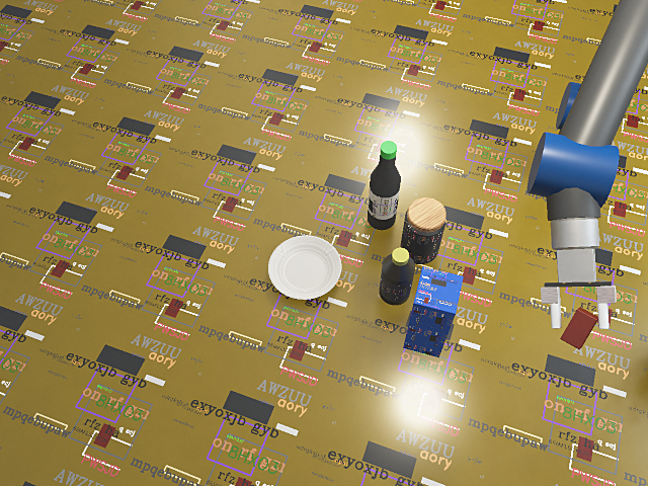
Straight-line distance, the box near x=432, y=311 to the bottle near x=397, y=277: 13.5 cm.
Straight-line distance, the block near x=579, y=328 to the plate near x=305, y=267: 55.5 cm.
Straight-line distance, point x=431, y=294 to point x=434, y=212: 21.1 cm.
Straight-line distance, point x=457, y=288 to point x=490, y=50: 82.8 cm.
Straight-line distance, point x=70, y=379 to point x=401, y=260: 64.7 cm.
